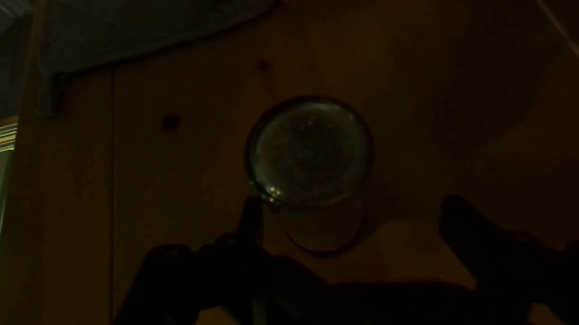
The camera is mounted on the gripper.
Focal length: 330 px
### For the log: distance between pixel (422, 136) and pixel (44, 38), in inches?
I get 12.0 inches.

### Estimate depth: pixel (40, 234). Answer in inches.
Pixel (40, 234) sits about 8.3 inches away.

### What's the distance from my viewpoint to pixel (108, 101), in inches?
Pixel (108, 101) sits about 9.6 inches away.

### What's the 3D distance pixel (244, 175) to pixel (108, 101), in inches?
Looks like 4.9 inches.

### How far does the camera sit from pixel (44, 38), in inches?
Around 10.8 inches.

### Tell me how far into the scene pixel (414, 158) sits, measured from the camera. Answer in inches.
About 7.4 inches.

